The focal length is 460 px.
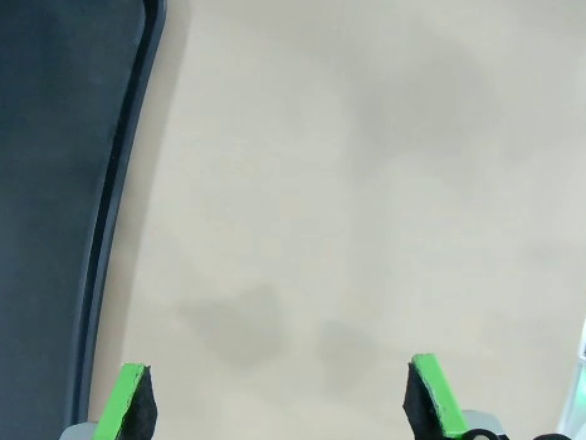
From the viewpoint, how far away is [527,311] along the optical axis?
25.9 cm

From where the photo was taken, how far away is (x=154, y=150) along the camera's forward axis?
0.244 m

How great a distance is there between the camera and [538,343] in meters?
0.259

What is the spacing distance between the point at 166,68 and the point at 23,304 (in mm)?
161

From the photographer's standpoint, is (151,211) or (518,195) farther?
(518,195)

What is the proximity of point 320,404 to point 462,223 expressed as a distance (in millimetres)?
134

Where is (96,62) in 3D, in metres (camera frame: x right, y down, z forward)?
(-0.115, -0.094, 0.241)

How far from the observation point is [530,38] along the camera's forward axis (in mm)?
270

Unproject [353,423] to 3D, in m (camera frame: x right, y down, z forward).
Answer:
(0.036, 0.118, 0.246)

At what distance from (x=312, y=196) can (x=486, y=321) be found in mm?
130

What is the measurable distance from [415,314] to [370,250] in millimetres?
46

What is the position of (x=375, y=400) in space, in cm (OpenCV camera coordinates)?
(4.9, 10.4, 24.8)

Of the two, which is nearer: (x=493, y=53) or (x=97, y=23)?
(x=97, y=23)

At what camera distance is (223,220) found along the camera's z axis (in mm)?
245

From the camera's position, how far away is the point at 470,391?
0.253m

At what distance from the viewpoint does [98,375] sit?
234 mm

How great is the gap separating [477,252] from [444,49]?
0.127m

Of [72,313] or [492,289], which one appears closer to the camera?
[72,313]

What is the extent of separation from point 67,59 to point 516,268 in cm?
30.2

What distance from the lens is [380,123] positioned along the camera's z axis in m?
0.256

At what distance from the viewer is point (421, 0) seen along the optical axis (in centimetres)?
26.3
